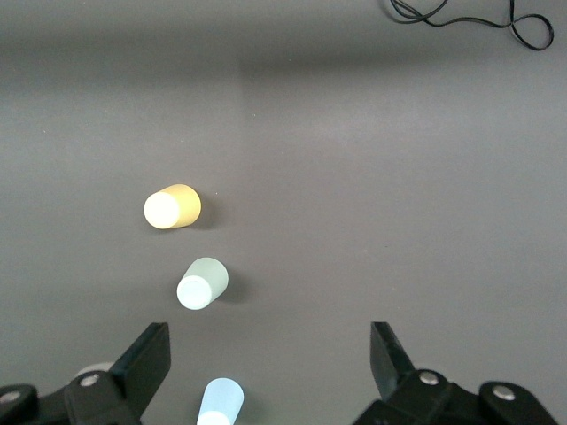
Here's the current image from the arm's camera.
The spot at pixel <420, 366> is at a depth of sixty-four centimetres.
In camera coordinates, the spot at pixel <392, 146> has a depth of fifty-nine centimetres.
The distance from the camera to the spot at pixel <178, 325> is sixty-four centimetres.
